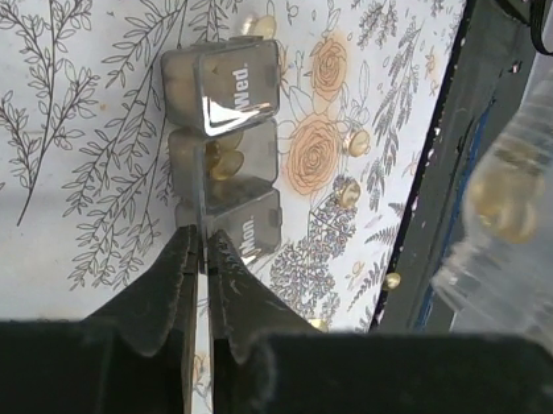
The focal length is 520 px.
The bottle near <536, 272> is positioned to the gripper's right.
